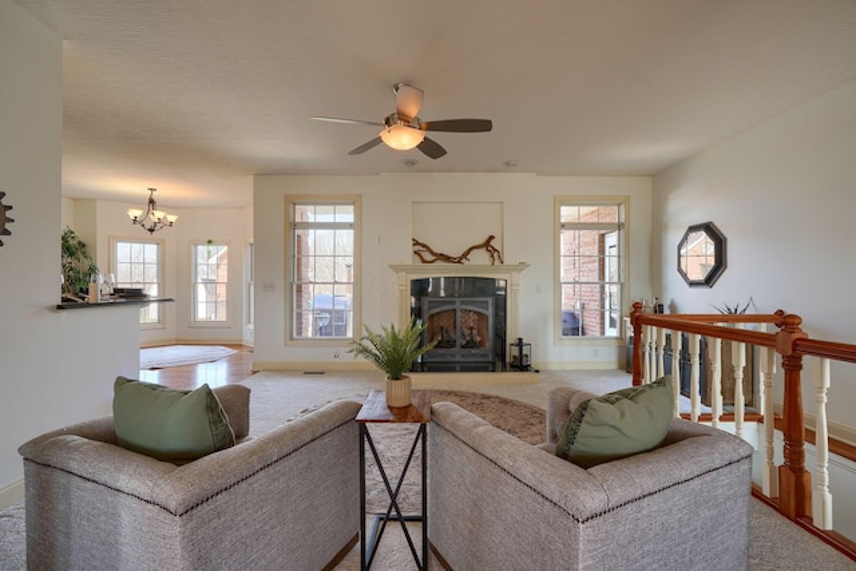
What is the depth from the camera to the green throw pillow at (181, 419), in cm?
119.7
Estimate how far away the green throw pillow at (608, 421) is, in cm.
114.6
